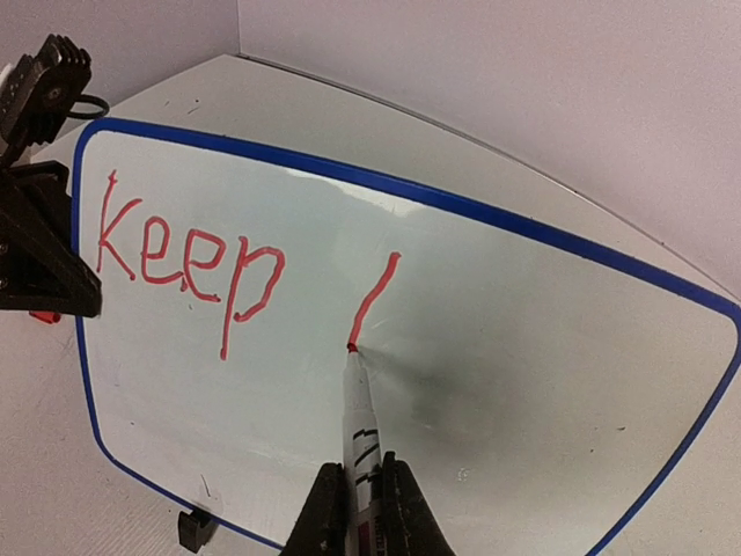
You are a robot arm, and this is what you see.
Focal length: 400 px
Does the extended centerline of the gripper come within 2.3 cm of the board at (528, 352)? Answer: No.
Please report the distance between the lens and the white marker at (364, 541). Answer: The distance from the camera to the white marker at (364, 541) comes out to 6.8 cm.
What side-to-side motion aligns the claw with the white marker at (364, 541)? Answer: To line the gripper up with the white marker at (364, 541), it needs to move 0.2 cm left.
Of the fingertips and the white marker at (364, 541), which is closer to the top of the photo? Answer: The fingertips are closer to the top edge than the white marker at (364, 541).
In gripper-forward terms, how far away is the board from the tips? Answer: In the pointing direction, the distance still to close between the jaws and the board is 4.1 cm.
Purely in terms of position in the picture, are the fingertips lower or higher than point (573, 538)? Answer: The fingertips are higher in the picture.
